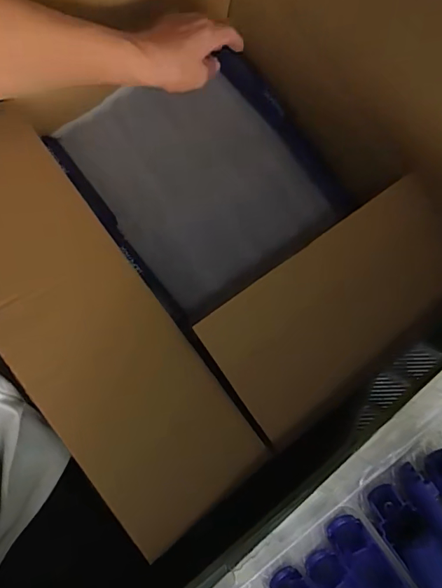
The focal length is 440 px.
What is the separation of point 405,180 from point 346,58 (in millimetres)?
184

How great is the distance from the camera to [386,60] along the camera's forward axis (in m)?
0.596

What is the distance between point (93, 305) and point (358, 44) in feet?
1.507

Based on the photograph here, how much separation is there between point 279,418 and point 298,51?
1.702 ft

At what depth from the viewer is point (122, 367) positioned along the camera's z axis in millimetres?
489

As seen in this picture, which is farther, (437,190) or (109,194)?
(109,194)

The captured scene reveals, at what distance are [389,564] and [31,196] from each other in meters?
0.532

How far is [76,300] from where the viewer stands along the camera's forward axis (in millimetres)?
502

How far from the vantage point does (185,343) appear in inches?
20.51

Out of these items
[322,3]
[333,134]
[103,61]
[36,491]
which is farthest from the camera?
[333,134]

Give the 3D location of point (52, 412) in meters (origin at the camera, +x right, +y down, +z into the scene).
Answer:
(-0.178, 0.126, 0.435)

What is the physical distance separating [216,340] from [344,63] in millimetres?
414

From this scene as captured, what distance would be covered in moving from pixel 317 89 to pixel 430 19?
0.213 metres

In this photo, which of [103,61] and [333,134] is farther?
[333,134]

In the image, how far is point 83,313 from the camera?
1.642 feet

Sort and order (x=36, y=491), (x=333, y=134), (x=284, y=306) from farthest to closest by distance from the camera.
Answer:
1. (x=333, y=134)
2. (x=284, y=306)
3. (x=36, y=491)

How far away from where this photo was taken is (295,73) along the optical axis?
28.48 inches

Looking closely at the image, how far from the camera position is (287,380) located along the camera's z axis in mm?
540

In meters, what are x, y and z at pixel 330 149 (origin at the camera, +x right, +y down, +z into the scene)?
(0.170, -0.219, 0.761)

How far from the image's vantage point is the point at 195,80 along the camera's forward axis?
0.568m

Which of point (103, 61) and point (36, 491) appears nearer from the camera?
point (36, 491)

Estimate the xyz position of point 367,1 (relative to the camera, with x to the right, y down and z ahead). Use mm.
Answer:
(162, -322, 576)

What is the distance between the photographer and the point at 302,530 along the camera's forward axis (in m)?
0.345
